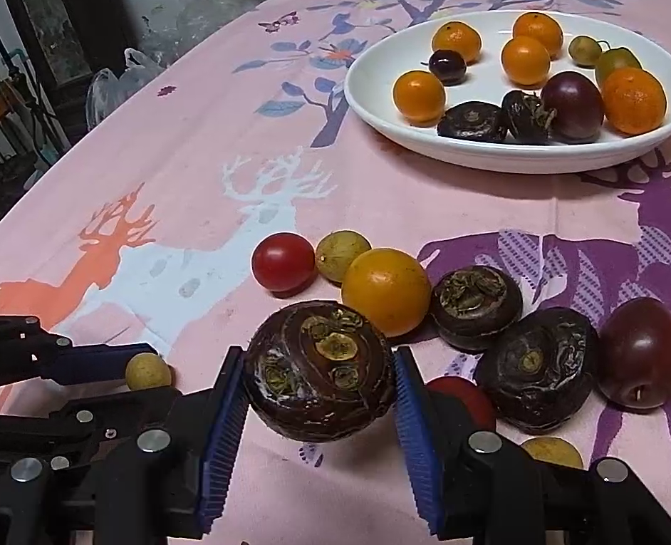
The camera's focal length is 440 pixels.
How far into the scene is pixel [289, 130], counting from the camera? Give it in metres.
0.340 m.
Work out how far pixel [576, 209] is from the camera's viewpoint. Give it in metres.
0.202 m.
What distance is there between pixel [33, 170] and pixel [414, 394]? Give it in metres.
2.882 m.
Looking at this photo, what's the depth of pixel [414, 394]? Give it in metres.
0.099 m.
Estimate the camera's range to pixel [33, 170]. Give it in metres.
2.188 m.
